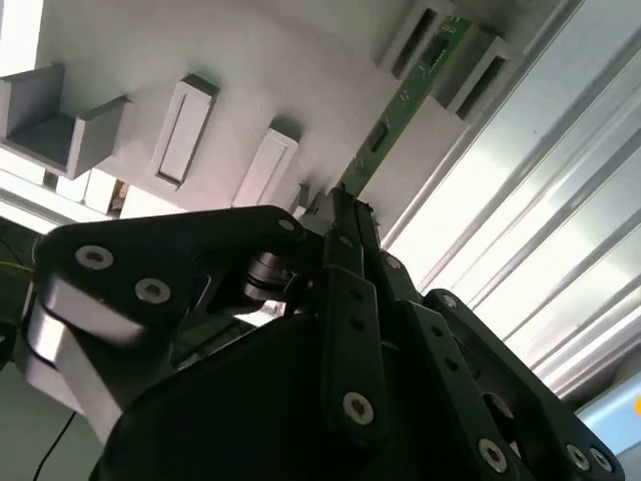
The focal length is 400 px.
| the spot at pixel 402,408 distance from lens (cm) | 8 |
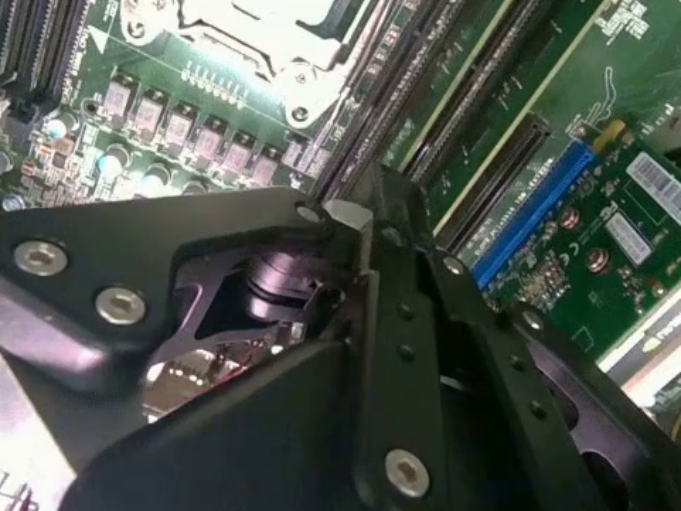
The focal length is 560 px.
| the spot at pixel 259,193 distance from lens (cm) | 12 |
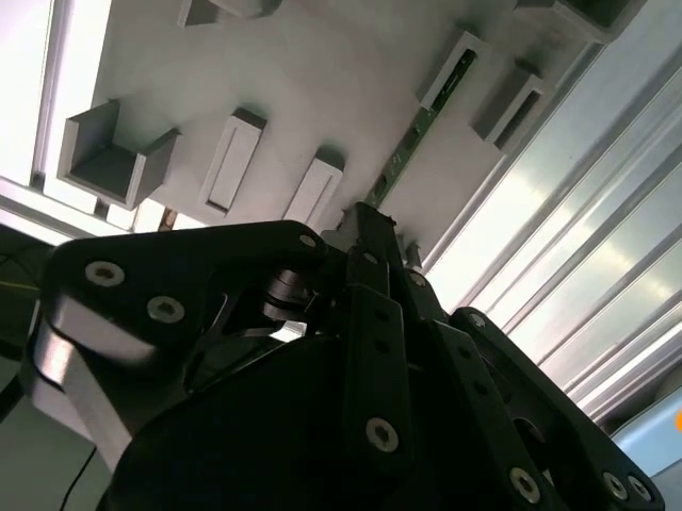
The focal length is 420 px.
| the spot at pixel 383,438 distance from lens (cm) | 7 |
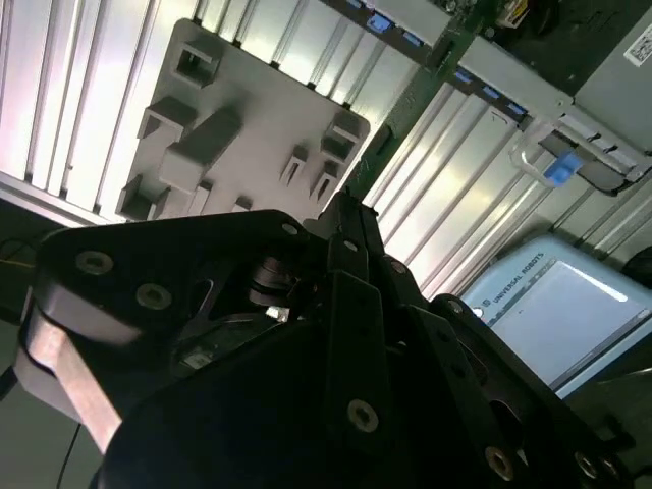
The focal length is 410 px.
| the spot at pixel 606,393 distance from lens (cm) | 183 |
